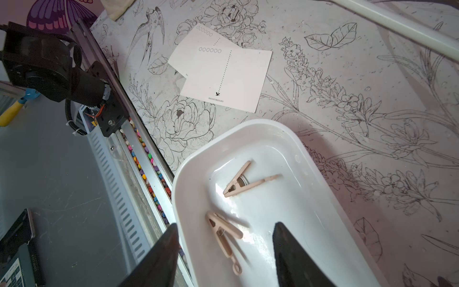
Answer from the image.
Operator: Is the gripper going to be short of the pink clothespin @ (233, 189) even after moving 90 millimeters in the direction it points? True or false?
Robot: True.
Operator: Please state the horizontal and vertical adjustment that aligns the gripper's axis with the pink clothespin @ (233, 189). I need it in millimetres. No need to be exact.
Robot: The sideways and vertical offset from the gripper's axis to the pink clothespin @ (233, 189) is 10 millimeters right and 80 millimeters down.
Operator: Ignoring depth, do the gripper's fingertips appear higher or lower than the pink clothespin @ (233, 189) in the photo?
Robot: In the photo, the gripper's fingertips appear lower than the pink clothespin @ (233, 189).
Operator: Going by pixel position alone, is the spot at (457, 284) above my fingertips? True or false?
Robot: False.
